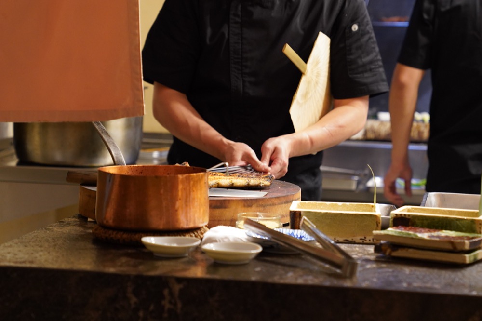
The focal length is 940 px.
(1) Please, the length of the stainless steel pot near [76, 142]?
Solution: I'd guess 36 centimetres.
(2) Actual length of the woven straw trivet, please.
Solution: Somewhere around 19 centimetres.
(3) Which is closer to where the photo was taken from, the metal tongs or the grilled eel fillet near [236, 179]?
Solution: It looks like the metal tongs is nearer.
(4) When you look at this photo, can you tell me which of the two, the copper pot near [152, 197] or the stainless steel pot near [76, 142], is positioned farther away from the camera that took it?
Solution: The more distant is the stainless steel pot.
